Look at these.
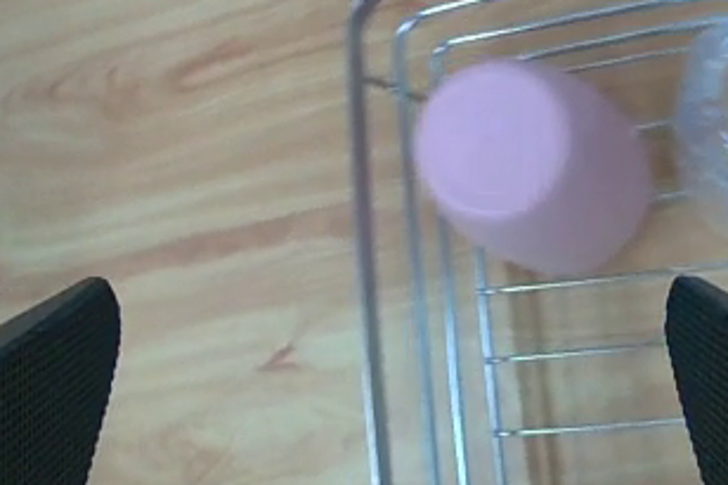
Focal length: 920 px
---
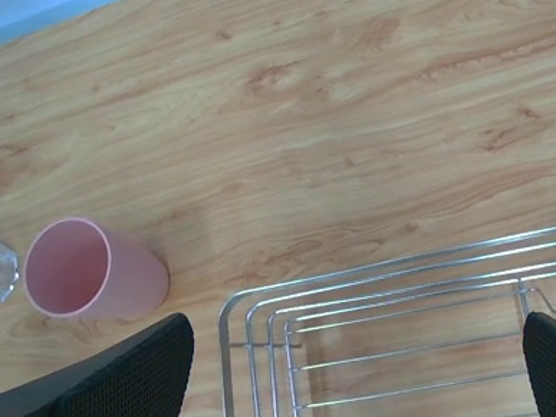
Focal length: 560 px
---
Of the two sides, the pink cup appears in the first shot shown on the right.
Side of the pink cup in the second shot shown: left.
